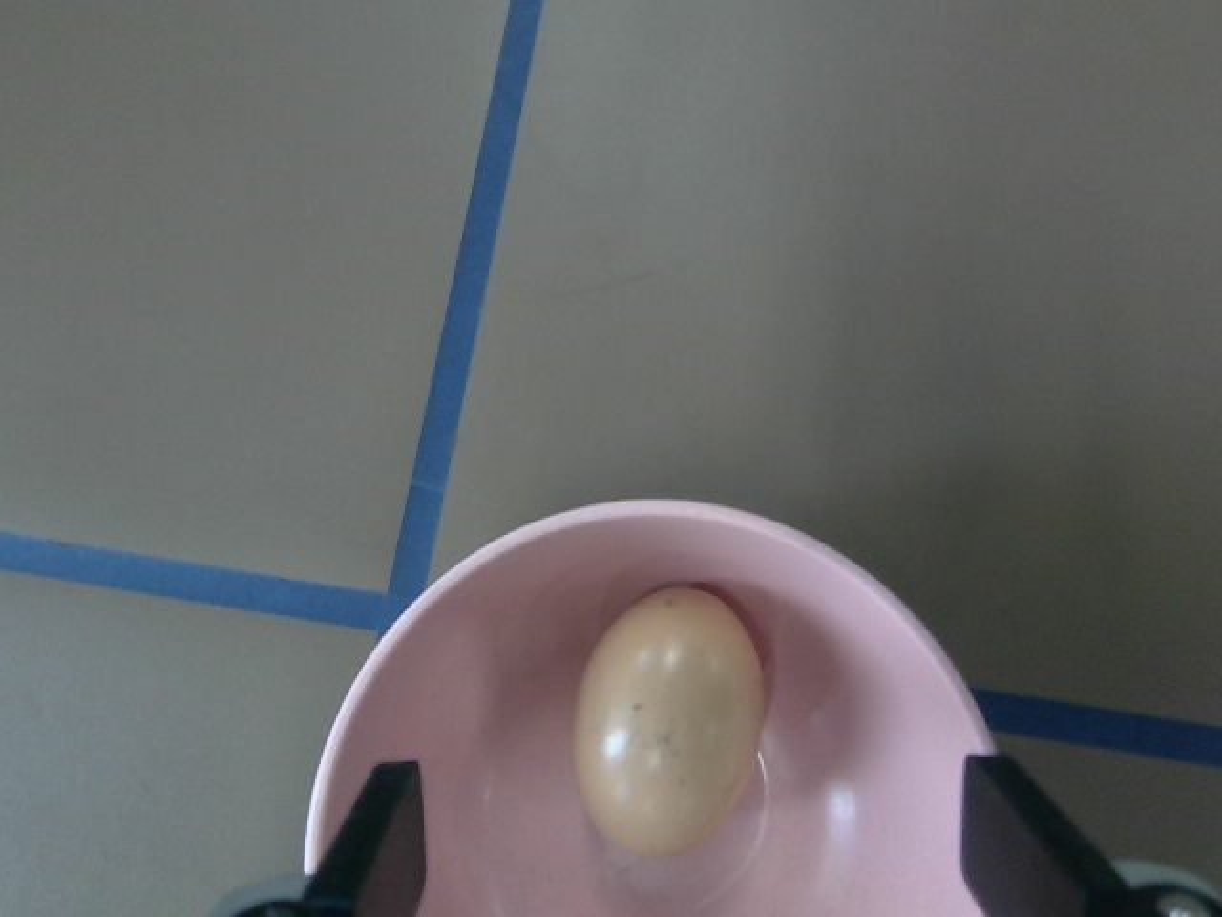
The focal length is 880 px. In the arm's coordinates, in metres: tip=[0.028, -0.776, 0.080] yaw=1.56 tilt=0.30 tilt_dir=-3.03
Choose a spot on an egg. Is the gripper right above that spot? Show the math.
Egg: pixel (669, 717)
Spot straight below the gripper: (679, 755)
Error right in the image ≈ -0.002 m
Error up in the image ≈ 0.008 m
Image right, in the arm's axes = (cos(yaw), sin(yaw)) = (cos(1.56), sin(1.56)) = (0.011, 1.000)
Image up, in the arm's axes = (-sin(yaw), cos(yaw)) = (-1.000, 0.011)
Move = error right × image right + error up × image up = -0.002 × (0.011, 1.000) + 0.008 × (-1.000, 0.011) = (-0.008, -0.002) m
Target = tip + move = (0.028, -0.776) + (-0.008, -0.002) = (0.020, -0.778) m
Length of the move = √((-0.008)² + (-0.002)²) = 0.008 m
Lined up (within 0.02 m)? 0.008 < 0.02, so yes
